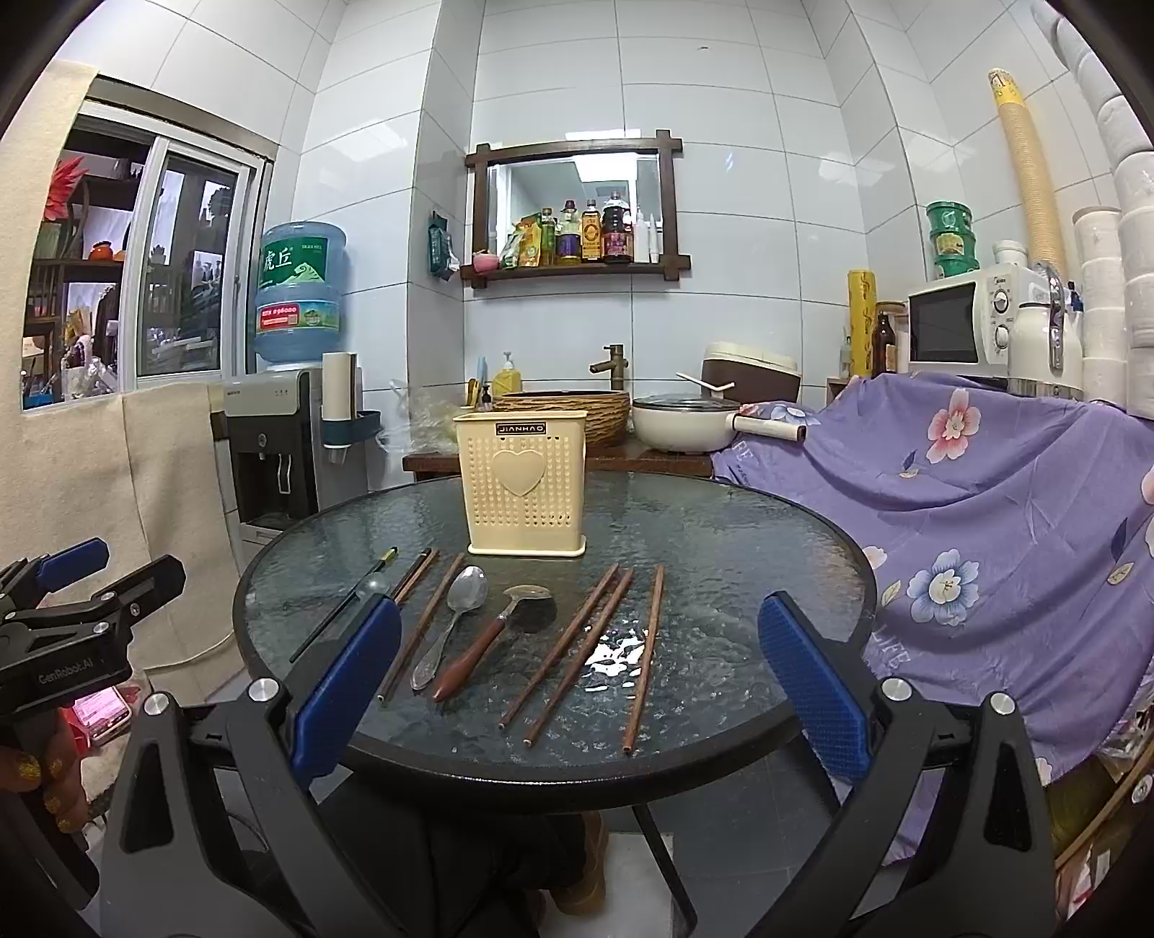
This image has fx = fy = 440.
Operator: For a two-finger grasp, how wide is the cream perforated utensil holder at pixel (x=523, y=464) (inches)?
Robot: about 5.3 in
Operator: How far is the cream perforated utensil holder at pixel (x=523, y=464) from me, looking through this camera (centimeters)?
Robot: about 47.0 cm
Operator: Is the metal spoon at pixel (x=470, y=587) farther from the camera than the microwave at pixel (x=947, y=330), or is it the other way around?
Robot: the microwave
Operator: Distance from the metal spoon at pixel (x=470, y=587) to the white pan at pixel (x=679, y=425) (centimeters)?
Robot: about 76.1 cm
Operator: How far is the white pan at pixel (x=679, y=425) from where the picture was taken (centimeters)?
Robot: about 103.1 cm
